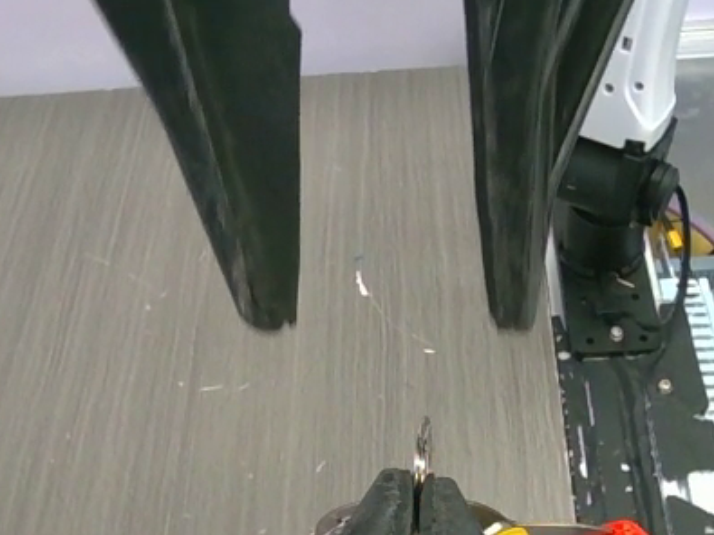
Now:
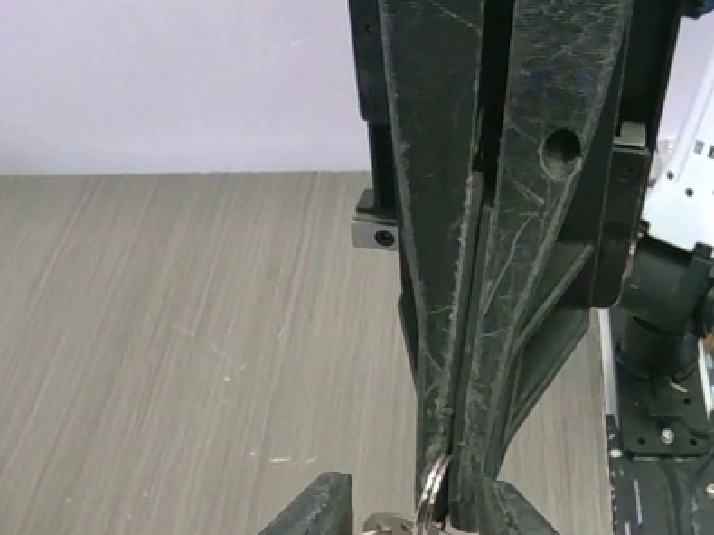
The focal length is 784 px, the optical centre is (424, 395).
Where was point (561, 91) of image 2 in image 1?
moved
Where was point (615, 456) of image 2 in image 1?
[563, 358]
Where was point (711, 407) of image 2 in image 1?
[659, 301]
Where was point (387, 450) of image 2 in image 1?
[324, 366]
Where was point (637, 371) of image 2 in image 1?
[582, 269]
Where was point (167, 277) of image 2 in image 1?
[74, 204]
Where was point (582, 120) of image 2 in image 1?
moved
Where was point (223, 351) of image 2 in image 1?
[141, 278]
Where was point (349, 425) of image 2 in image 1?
[282, 347]
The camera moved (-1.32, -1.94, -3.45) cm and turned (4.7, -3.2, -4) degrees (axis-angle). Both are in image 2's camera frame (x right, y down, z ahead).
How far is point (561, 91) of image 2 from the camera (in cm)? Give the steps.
In image 1: it moved, so can't triangulate
Estimated depth ~ 15.4 cm
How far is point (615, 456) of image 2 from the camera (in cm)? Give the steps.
In image 1: (563, 358)
Lens distortion: small
With the camera's turn undone = (563, 358) rotated by (-4.7, 3.2, 4) degrees = (609, 434)
Parallax in y = 434 - 456 = -22 px
Pixels from centre = 434 - 395 = 39 px
Depth = (focal length * move down - pixels from centre * move ahead) / parallax = (784 * (-1.94) - 39 * (-3.45)) / (-22) = (-1520.96 - (-134.55)) / (-22) = -1386.41 / (-22) = 63.0 cm
